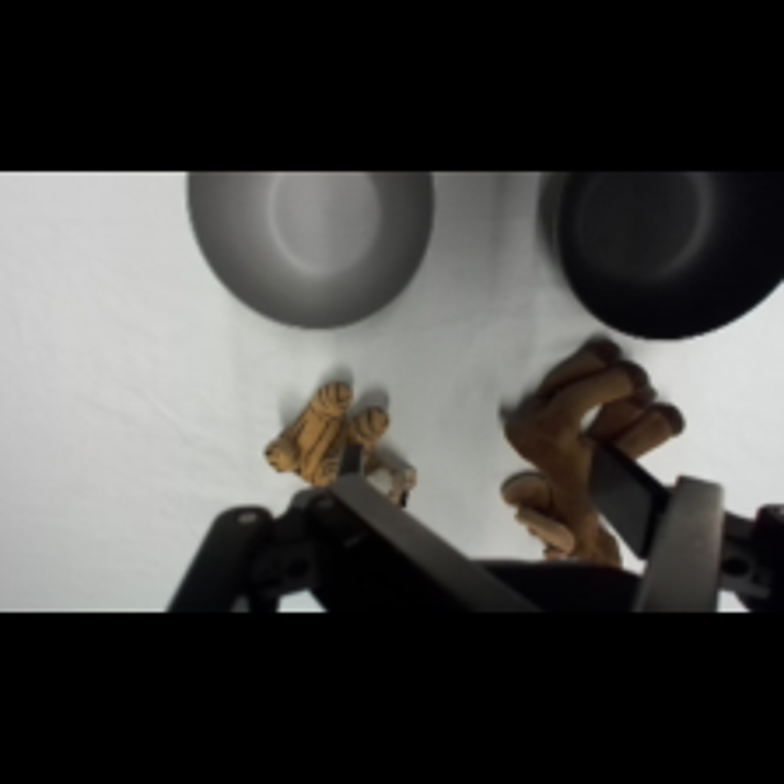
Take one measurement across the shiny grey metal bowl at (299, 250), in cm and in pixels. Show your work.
Real size ≈ 16.7 cm
Edges: (204, 250), (425, 250)
Size in the image = 425 − 204 = 221 px
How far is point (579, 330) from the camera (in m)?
0.376
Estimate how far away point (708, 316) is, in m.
0.320
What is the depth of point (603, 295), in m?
0.346
